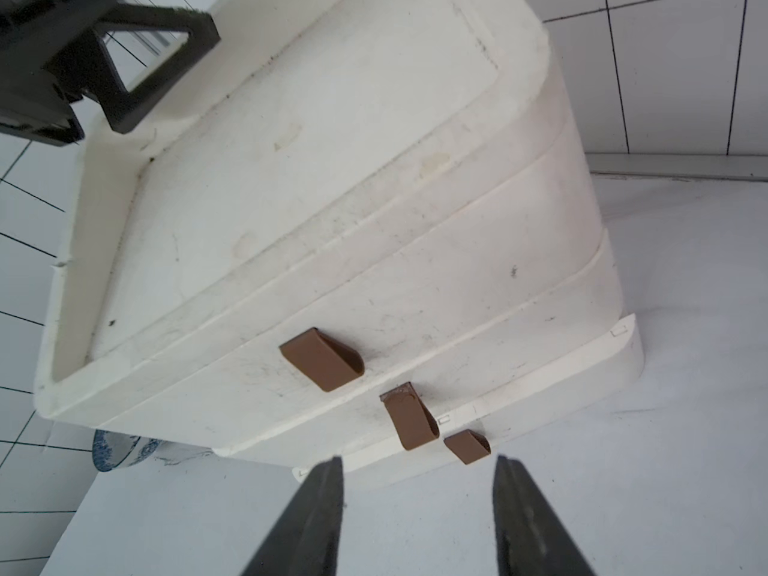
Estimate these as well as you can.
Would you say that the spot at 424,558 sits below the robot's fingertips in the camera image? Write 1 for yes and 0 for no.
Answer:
1
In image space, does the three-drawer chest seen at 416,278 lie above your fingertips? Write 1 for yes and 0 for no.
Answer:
1
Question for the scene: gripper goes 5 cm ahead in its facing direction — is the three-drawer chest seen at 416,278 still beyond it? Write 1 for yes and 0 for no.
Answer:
1
